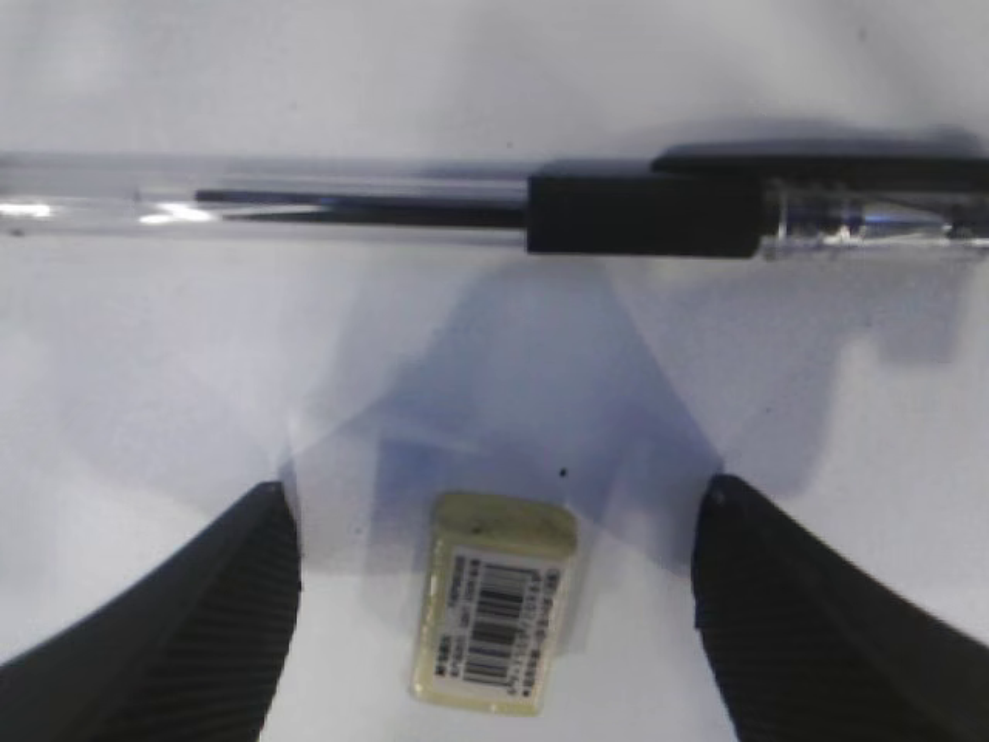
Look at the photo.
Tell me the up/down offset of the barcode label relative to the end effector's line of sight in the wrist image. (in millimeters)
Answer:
10 mm down.
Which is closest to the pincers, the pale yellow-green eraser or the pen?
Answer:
The pale yellow-green eraser.
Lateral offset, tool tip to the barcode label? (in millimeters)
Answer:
1 mm right.
